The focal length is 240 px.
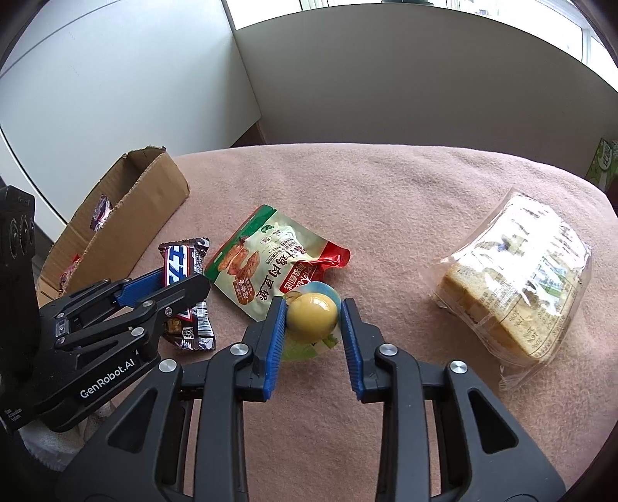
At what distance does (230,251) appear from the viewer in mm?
180

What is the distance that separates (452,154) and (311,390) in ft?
0.779

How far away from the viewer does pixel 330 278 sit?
0.154m

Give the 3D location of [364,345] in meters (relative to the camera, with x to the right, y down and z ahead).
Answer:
(0.020, 0.038, 0.081)

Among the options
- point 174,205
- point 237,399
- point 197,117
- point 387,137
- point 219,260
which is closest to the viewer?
point 237,399

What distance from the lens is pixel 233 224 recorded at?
0.204 meters

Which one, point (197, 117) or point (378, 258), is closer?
point (378, 258)

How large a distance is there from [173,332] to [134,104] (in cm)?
45.5

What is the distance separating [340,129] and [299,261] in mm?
605

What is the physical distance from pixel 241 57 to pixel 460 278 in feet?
2.486

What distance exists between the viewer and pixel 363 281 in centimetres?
14.7

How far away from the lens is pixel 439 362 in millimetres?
108

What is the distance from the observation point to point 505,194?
0.155 m

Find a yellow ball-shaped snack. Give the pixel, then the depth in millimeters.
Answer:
(311, 316), 110 millimeters

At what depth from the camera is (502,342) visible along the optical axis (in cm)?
8.0

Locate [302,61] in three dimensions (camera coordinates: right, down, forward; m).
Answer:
(-0.021, -0.483, 0.496)

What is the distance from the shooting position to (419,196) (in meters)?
0.177

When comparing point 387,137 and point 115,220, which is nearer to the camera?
point 115,220

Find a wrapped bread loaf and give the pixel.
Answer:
(518,285)
